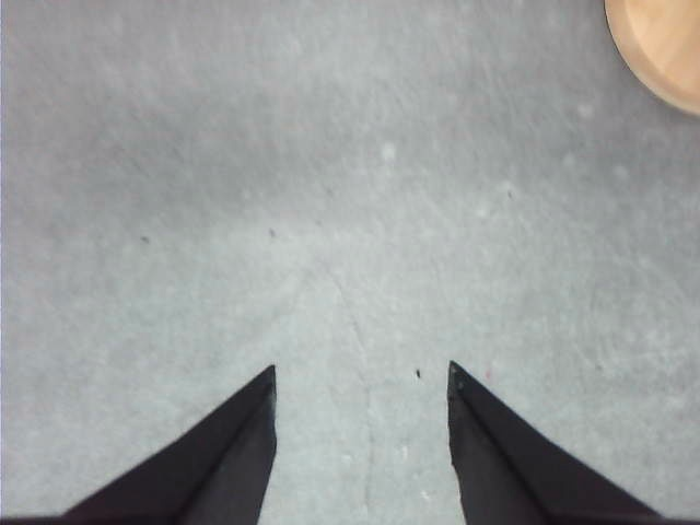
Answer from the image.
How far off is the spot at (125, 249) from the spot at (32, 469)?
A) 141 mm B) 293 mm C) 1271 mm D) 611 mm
A
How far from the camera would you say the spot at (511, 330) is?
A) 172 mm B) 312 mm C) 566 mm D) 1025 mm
B
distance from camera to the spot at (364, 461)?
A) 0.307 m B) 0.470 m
A
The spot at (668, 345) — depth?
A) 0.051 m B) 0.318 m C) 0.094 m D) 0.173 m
B
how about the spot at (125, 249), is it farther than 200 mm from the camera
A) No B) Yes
B
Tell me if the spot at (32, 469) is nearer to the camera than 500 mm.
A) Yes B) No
A
